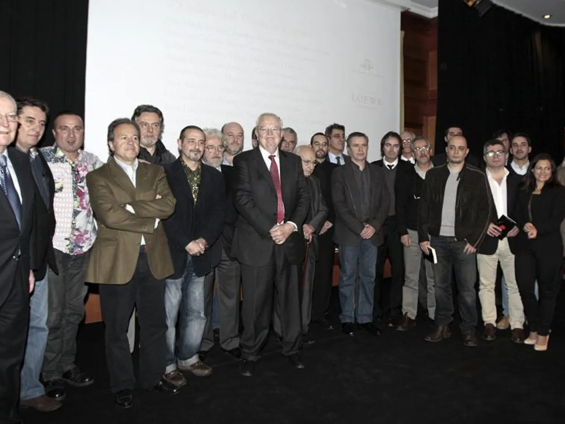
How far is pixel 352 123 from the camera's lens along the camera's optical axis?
5787 millimetres

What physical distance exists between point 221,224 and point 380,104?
375cm

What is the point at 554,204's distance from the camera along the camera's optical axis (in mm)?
3503

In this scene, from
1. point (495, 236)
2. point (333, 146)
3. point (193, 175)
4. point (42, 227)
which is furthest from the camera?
point (333, 146)

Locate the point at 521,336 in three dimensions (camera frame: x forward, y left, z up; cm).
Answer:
(376, -190, -99)

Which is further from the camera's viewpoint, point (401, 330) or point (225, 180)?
point (401, 330)

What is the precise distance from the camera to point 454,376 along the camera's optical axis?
305cm

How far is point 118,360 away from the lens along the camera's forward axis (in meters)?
2.64

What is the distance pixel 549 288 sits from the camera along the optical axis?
3.52 metres

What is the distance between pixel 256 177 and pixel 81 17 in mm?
2057

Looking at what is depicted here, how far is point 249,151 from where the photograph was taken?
323cm

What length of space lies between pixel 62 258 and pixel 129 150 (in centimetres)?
79

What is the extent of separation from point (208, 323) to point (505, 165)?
2.98 m

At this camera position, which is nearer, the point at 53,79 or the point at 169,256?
the point at 169,256

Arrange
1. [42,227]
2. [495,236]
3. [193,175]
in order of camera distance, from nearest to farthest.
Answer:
[42,227]
[193,175]
[495,236]

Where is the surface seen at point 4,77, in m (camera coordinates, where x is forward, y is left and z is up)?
(3.44, 1.97, 0.95)

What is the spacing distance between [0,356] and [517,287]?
3.59 m

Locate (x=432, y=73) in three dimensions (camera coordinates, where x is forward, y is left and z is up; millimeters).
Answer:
(6845, -2155, 1985)

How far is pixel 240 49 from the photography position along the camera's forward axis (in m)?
4.84

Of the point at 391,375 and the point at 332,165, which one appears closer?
the point at 391,375

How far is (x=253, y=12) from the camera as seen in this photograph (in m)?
4.91

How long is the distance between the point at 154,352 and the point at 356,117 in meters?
4.00

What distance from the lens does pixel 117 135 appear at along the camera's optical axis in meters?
2.63
